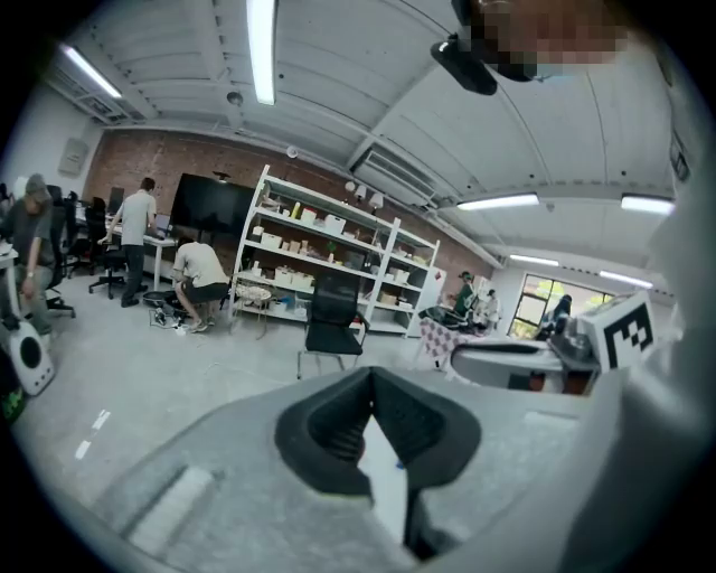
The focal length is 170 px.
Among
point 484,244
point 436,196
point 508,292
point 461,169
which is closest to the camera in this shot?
point 461,169

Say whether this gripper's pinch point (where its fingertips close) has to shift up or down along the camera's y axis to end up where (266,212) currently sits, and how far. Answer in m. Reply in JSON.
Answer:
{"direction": "up", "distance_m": 0.900}

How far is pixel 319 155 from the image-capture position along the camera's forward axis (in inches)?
94.77

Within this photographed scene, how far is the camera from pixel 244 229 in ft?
5.341

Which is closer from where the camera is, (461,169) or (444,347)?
(444,347)

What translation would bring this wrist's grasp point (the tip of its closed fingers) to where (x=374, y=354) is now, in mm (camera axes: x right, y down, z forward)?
(113, 847, 2004)

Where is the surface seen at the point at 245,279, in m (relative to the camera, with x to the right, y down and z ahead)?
(-1.545, -0.083, 1.917)

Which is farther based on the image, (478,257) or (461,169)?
(478,257)

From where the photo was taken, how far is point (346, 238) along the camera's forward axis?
2.130 m

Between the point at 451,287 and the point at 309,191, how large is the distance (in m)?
3.790

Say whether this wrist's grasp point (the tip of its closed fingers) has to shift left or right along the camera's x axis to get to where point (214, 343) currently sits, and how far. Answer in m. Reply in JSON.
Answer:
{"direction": "left", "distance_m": 1.414}

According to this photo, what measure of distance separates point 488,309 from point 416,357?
347.4 cm

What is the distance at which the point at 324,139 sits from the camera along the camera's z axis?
196.3 cm

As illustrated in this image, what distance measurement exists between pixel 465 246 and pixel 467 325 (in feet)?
11.043

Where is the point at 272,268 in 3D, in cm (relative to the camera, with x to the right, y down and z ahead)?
(-135.6, -25.9, 228.2)

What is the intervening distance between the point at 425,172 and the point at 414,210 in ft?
3.478

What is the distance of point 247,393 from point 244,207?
1973 millimetres

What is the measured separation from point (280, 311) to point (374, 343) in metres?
1.407

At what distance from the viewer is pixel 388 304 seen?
264.1cm

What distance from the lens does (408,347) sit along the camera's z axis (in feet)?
8.641

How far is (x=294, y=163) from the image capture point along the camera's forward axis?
213.7 cm

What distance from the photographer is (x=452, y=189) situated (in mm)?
2332

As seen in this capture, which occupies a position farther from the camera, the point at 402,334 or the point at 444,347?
the point at 402,334

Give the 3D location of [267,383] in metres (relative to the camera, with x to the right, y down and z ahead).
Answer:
(-0.769, 0.776, 1.120)

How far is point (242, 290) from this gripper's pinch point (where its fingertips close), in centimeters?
197.3

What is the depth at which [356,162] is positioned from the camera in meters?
2.325

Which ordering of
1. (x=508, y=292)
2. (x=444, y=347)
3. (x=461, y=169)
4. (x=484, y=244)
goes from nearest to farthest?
(x=444, y=347)
(x=461, y=169)
(x=484, y=244)
(x=508, y=292)
